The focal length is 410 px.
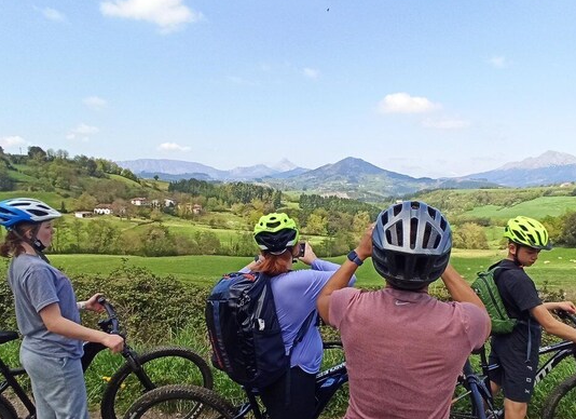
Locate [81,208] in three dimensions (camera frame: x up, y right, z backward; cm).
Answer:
(-7, -1124, -2325)

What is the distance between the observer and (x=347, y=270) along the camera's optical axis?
1.96m

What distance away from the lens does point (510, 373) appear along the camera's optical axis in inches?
120

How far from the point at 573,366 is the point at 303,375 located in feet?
13.5

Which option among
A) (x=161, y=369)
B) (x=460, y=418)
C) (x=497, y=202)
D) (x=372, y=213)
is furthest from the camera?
(x=497, y=202)

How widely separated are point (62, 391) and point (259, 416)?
1.30 metres

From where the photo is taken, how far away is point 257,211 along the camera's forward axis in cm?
2744

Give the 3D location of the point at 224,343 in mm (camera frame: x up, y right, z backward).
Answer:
(-763, -352, -2285)

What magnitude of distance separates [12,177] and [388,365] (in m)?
31.0

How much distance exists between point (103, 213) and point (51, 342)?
72.8 ft

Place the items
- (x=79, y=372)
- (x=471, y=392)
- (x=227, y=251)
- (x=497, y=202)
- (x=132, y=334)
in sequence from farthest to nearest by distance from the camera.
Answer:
1. (x=497, y=202)
2. (x=227, y=251)
3. (x=132, y=334)
4. (x=79, y=372)
5. (x=471, y=392)

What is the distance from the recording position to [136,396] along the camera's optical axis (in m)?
4.09

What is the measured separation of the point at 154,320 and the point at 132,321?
448mm

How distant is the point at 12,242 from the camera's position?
103 inches

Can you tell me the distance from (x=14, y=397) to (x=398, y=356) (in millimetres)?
4898

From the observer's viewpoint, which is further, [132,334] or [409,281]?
[132,334]

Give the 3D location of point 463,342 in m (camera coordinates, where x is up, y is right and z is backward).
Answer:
(-0.47, 0.62, -1.38)

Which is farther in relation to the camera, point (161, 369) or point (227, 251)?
point (227, 251)

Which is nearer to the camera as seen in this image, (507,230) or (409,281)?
(409,281)

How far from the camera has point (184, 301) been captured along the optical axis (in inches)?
338

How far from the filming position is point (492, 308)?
3014mm

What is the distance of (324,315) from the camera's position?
1757 mm

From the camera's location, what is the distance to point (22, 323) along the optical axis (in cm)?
266
